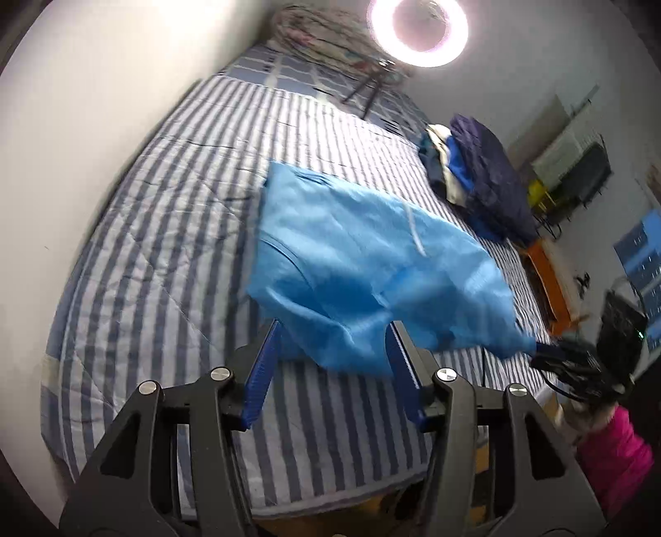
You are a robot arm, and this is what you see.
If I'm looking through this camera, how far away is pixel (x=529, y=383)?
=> 381 mm
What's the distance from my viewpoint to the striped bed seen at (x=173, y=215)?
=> 241 mm
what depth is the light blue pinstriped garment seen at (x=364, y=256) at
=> 274 mm
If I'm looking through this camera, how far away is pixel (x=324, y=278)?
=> 236 mm
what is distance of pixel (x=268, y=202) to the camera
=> 274 mm
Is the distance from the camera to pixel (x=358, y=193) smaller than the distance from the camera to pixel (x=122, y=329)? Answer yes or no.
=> no
